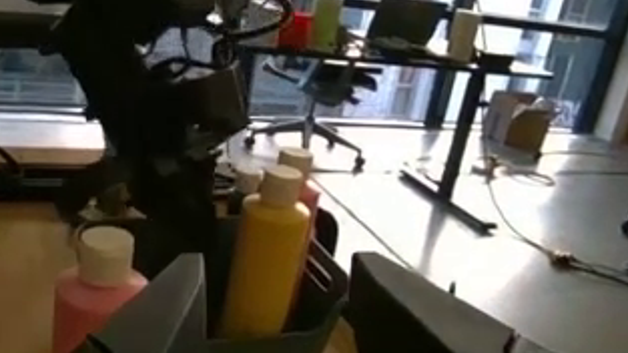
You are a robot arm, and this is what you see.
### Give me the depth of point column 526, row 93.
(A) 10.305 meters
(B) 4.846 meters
B

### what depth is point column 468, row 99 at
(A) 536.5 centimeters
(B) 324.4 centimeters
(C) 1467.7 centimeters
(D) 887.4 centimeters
B

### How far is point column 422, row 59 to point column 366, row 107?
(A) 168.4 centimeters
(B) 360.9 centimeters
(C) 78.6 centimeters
A

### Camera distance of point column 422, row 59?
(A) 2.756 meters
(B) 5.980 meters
A

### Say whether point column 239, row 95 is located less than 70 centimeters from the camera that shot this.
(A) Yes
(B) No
A

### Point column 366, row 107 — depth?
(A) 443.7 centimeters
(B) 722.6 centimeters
A

